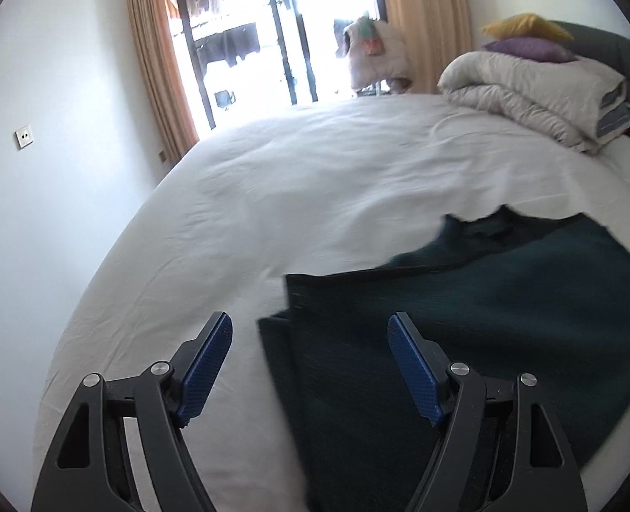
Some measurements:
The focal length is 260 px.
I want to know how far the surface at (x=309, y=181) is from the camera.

15.7in, roughly.

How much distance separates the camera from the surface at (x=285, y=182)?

Approximately 16.1in.

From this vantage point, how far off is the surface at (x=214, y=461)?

Somewhere near 4.7in.

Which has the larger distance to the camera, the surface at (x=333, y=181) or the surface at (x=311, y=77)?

The surface at (x=311, y=77), by depth.

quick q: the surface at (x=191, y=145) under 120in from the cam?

yes

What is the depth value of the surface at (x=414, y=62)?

Its depth is about 59.1in.

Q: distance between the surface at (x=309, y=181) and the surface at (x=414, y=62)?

Just about 75.7in.

